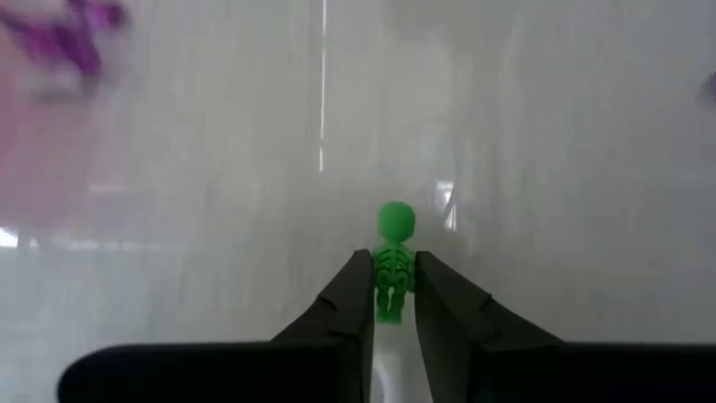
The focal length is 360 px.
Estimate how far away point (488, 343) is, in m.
0.058
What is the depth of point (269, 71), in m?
0.134
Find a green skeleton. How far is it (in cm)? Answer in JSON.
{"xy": [394, 258], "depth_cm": 10.8}
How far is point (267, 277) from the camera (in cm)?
12.6
